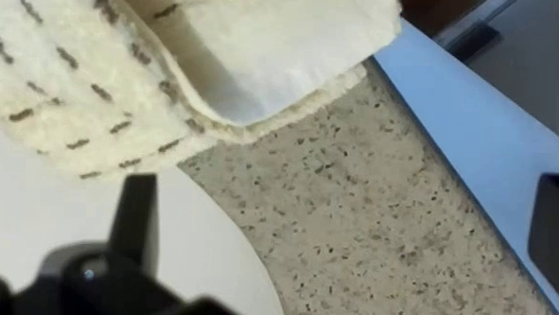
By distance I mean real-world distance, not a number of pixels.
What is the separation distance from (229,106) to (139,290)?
15.9 centimetres

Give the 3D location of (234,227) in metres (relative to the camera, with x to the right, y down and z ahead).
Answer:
(-0.023, 0.035, 0.347)

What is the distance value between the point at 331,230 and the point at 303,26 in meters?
0.13

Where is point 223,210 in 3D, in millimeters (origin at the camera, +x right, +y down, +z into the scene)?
(-27, 25, 334)

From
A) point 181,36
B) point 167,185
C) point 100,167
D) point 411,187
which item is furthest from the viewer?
point 411,187

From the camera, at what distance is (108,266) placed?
11.5 centimetres

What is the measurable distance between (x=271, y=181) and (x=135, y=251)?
0.689ft

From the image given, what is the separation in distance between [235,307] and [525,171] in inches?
19.83

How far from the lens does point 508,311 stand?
43.3cm

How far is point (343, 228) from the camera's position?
363mm

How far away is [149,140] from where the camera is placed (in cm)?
28.2

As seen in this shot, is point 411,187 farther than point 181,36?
Yes

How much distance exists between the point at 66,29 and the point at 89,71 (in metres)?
0.02

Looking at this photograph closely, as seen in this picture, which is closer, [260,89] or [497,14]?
[260,89]

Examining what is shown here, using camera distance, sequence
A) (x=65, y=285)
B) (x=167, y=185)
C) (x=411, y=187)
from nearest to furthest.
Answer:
(x=65, y=285) → (x=167, y=185) → (x=411, y=187)

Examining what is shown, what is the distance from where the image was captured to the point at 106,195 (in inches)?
12.53

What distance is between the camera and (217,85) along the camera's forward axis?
26.4 cm

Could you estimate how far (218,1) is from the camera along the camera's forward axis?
0.25m

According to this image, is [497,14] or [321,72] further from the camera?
[497,14]

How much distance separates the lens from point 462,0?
4.498 feet

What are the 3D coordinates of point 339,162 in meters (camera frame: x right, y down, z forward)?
(0.028, 0.002, 0.339)

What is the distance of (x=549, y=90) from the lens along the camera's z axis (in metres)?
1.26

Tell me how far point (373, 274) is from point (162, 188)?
0.13m
